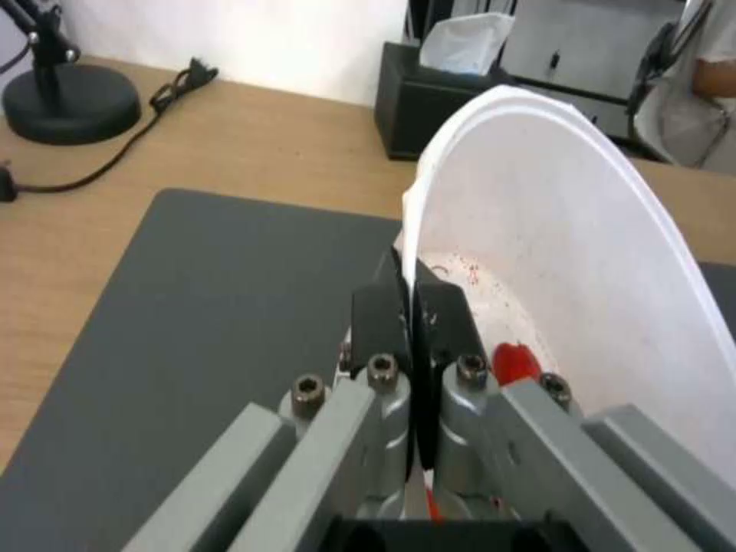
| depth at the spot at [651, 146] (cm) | 192.8 |
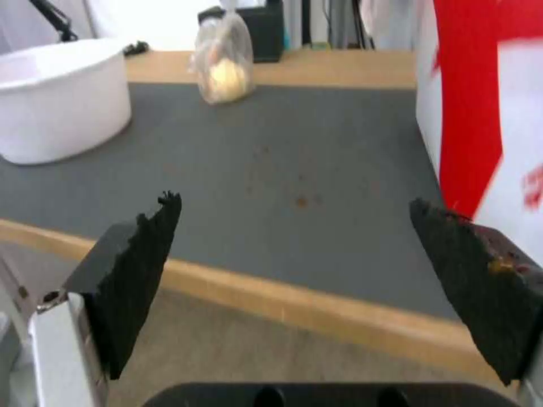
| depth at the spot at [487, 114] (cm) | 19.0 |
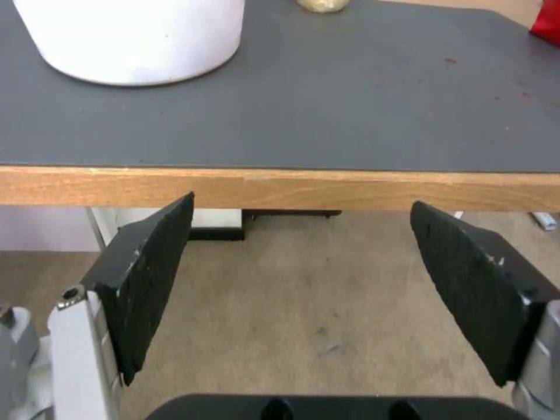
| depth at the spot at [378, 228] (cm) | 125.5 |
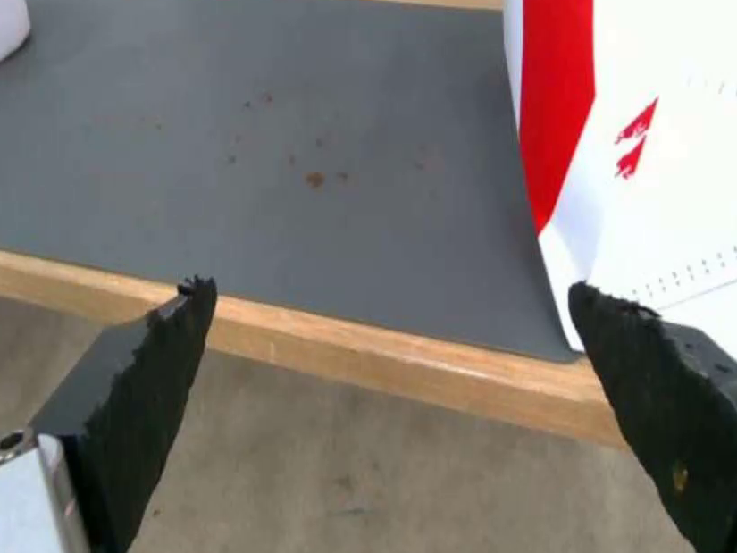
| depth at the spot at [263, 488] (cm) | 93.9 |
